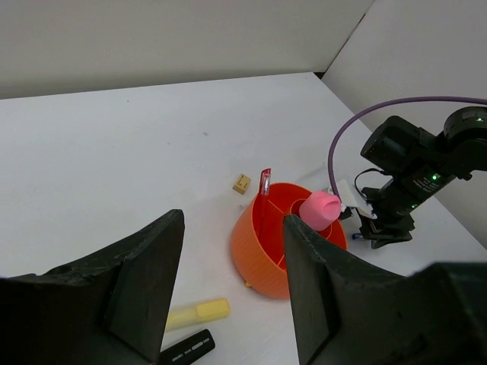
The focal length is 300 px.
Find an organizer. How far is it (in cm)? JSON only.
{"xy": [255, 255], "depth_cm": 36.6}
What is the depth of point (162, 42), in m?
0.549
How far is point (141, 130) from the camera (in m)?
0.512
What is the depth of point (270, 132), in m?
0.661
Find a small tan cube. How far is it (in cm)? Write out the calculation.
Location: (242, 183)
Endpoints: (237, 192), (247, 175)
Span in pixels = sqrt((247 - 237)^2 + (192 - 175)^2) = 20 px
Actual span: about 3.6 cm
Depth = focal length * actual span / span in pixels = 300 * 3.6 / 20 = 54.0 cm
